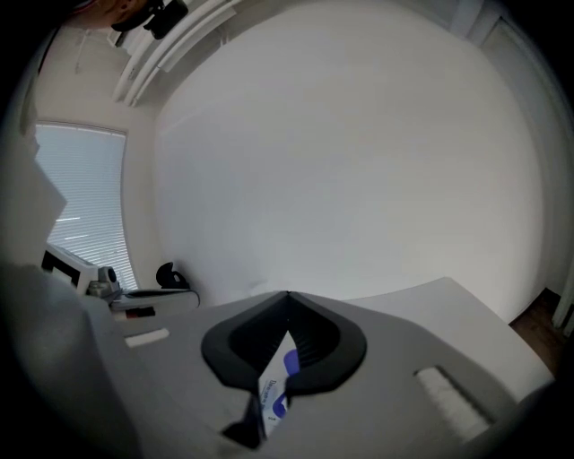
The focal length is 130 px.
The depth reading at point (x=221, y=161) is fifty-six centimetres.
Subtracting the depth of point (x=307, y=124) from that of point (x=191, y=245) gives twenty-eight centimetres.
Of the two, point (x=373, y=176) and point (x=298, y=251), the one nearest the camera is point (x=373, y=176).
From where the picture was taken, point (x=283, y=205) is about forty-nine centimetres away.
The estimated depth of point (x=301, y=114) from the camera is forty-two centimetres.
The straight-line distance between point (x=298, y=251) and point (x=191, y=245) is sixty-five centimetres.
